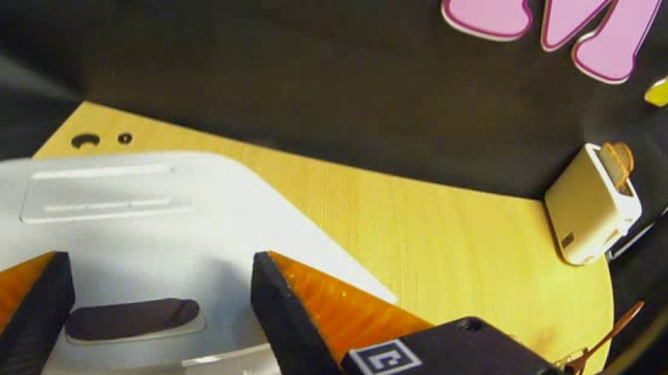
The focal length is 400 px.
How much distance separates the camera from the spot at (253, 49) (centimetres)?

39.3 cm

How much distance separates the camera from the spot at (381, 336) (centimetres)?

11.1 cm

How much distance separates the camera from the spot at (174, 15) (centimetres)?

34.0 cm

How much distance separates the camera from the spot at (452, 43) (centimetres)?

39.4 cm

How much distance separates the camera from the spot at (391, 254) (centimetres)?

54.3 cm

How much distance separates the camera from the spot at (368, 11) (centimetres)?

35.3 cm

